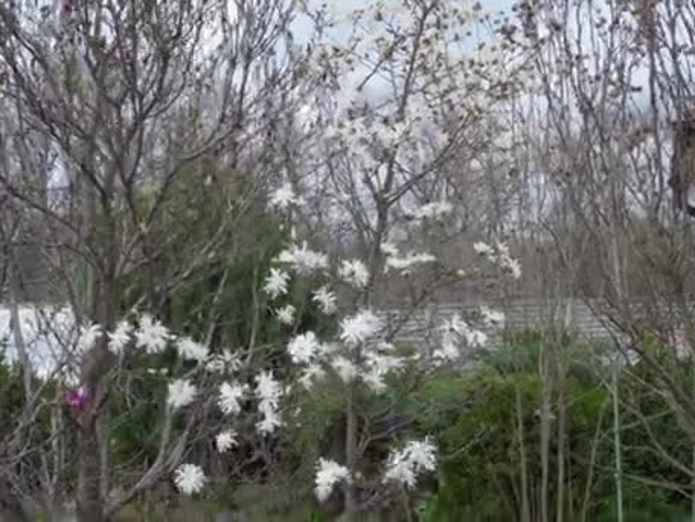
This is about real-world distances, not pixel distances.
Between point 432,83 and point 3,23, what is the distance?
2.81m

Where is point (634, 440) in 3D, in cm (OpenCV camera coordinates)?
(178, 111, 734)

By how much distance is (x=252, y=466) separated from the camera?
8.27m

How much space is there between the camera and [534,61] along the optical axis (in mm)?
6258

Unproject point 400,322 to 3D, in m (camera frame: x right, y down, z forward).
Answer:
(0.26, 0.30, 5.76)

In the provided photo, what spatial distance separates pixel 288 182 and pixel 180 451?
173 cm

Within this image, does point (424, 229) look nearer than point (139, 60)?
No

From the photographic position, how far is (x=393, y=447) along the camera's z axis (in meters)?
5.93

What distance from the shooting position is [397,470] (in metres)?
4.90

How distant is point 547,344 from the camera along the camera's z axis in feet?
22.8

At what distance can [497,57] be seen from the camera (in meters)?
6.58

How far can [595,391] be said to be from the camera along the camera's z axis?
752 centimetres

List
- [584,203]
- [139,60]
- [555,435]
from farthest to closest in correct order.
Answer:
[555,435]
[584,203]
[139,60]

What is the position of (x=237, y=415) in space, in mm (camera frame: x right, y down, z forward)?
(-438, 613, 4697)

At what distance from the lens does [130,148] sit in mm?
4288

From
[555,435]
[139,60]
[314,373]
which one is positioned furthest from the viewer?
[555,435]

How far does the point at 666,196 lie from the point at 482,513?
9.89 ft

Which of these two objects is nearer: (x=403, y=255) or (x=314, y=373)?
(x=314, y=373)

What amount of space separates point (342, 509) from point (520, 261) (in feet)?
6.48

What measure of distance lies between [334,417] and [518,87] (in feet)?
8.11

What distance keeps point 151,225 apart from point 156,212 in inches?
2.6

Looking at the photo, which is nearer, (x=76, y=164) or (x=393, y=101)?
(x=76, y=164)

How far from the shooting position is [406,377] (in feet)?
21.4
